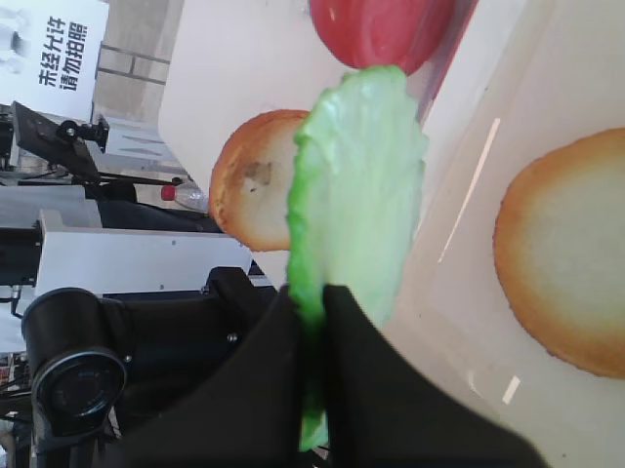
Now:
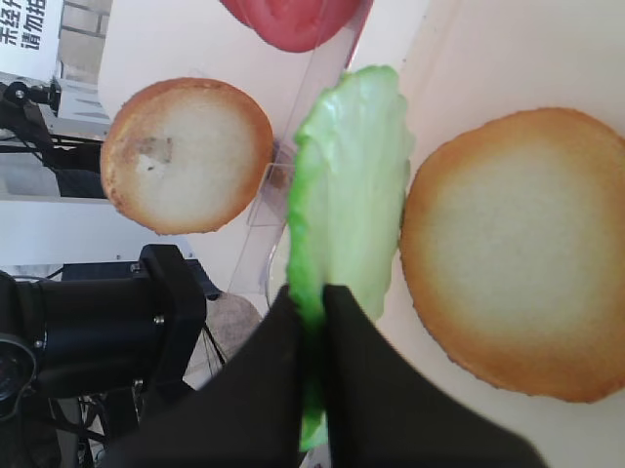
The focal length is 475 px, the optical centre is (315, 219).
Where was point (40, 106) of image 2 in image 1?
[87, 143]
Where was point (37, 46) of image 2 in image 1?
[75, 87]
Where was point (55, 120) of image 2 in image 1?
[101, 156]
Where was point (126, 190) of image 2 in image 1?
[231, 210]
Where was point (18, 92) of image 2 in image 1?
[69, 130]
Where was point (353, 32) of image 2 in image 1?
[432, 65]
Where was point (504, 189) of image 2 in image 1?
[598, 198]
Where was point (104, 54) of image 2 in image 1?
[165, 93]
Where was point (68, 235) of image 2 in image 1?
[117, 264]
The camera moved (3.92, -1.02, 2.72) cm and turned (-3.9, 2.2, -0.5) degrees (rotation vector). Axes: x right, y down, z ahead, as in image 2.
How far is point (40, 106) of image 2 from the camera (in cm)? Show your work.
Match in image 1: (87, 143)
Lens distortion: small
Without the rotation = (87, 143) rotated by (3.9, -2.2, 0.5) degrees = (62, 105)
Shift in x = 62 − 40 = 22 px
Pixels from centre = 62 − 315 = -253 px
Depth = (focal length × move right − pixels from centre × move ahead) ÷ shift = (475 × 3.92 − (-253) × 2.72) ÷ 22 = (1862 − (-688.16)) ÷ 22 = 2550.16 ÷ 22 = 115.9 cm
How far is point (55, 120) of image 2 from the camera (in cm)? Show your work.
Match in image 1: (101, 156)
Lens distortion: small
Without the rotation = (101, 156) rotated by (3.9, -2.2, 0.5) degrees = (77, 119)
Shift in x = 77 − 55 = 22 px
Pixels from centre = 77 − 315 = -238 px
Depth = (focal length × move right − pixels from centre × move ahead) ÷ shift = (475 × 3.92 − (-238) × 2.72) ÷ 22 = (1862 − (-647.36)) ÷ 22 = 2509.36 ÷ 22 = 114.1 cm
